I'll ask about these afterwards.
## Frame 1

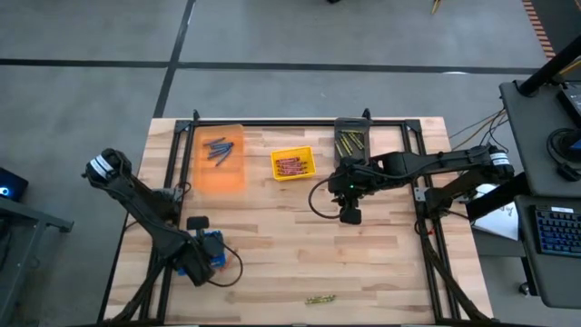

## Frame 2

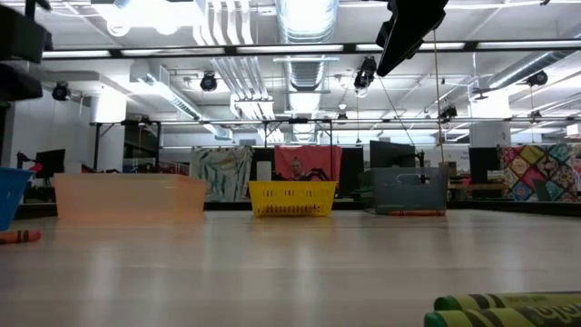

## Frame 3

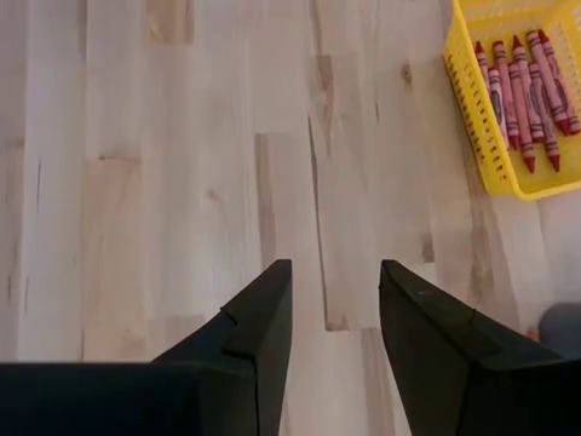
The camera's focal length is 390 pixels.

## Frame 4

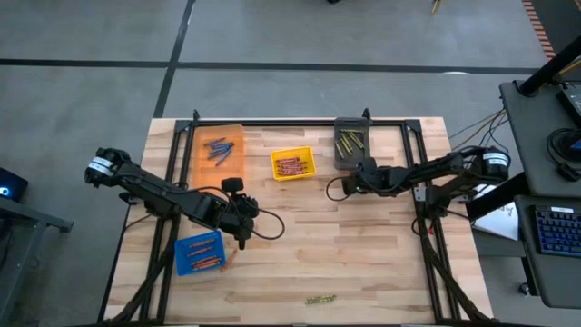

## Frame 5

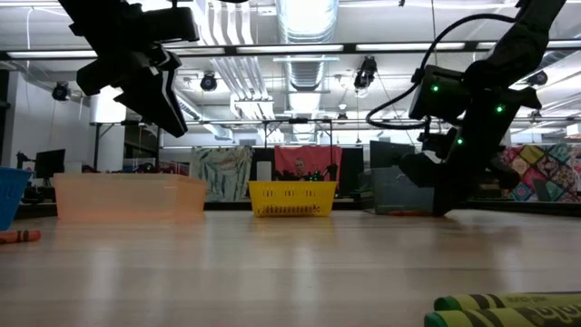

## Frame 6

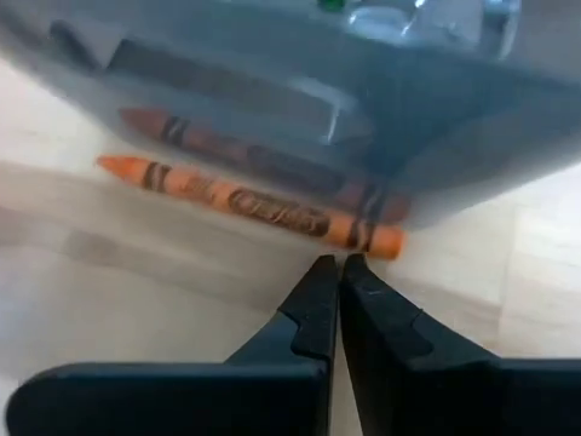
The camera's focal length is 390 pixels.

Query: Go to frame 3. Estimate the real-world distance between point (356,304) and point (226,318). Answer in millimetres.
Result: 231
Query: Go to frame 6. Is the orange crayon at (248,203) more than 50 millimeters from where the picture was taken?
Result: yes
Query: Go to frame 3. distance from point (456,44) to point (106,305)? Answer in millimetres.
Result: 320
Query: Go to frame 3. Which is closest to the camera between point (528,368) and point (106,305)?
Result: point (528,368)
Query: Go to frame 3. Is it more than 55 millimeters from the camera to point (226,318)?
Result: yes
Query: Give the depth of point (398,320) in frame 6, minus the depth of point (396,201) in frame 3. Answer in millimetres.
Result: -232
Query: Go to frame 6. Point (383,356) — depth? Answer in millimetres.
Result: 68
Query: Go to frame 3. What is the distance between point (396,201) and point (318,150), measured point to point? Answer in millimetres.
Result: 72
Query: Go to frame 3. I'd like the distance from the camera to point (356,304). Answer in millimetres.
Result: 290
